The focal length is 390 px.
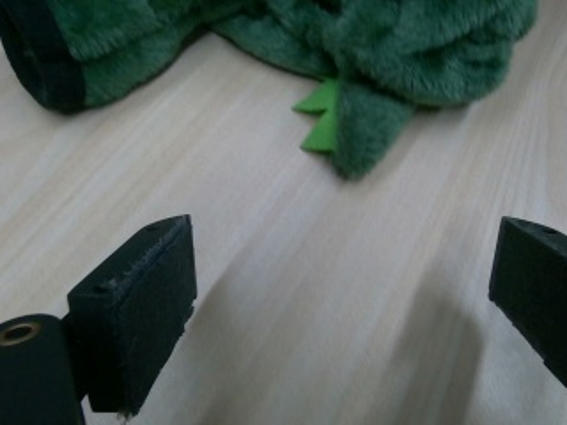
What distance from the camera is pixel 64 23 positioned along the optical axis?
125 mm

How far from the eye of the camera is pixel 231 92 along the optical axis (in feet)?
0.484

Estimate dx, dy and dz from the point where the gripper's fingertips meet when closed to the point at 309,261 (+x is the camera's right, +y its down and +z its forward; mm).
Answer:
(-10, 7, 3)

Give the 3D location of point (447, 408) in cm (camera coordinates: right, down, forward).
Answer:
(4.2, 5.0, 9.5)

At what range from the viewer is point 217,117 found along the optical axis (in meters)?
0.142

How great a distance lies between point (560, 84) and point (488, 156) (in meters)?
0.051

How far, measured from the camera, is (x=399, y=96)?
12.3cm

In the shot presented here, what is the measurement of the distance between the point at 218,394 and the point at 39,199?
8.6cm

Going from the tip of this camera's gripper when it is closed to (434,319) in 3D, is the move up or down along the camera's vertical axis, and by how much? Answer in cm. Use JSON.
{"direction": "down", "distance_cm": 2.3}

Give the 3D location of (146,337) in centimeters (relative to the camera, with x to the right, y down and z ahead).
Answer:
(-2.3, 2.1, 6.8)

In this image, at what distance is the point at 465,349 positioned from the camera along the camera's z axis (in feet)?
0.333

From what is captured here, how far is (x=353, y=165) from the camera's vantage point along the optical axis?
12.3 centimetres

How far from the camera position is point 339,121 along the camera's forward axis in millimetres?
125

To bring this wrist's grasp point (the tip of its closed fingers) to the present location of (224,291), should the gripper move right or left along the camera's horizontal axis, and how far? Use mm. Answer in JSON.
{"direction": "left", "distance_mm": 35}

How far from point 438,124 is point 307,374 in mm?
97

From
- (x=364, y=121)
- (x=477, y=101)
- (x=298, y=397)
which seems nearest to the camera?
(x=298, y=397)

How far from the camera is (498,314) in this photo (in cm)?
10.5

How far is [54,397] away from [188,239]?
4.6 centimetres

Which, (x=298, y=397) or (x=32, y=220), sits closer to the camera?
(x=298, y=397)

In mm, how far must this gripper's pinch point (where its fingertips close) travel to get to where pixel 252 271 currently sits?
28

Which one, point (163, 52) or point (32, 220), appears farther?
point (163, 52)

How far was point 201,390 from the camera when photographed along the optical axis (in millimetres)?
101

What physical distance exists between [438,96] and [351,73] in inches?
1.15

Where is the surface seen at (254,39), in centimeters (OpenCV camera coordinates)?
(-1.1, -6.7, 15.0)

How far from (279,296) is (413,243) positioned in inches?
1.74

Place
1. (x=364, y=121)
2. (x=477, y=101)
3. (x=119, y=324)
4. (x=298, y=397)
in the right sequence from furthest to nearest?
1. (x=477, y=101)
2. (x=364, y=121)
3. (x=298, y=397)
4. (x=119, y=324)

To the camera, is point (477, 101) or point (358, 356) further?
point (477, 101)
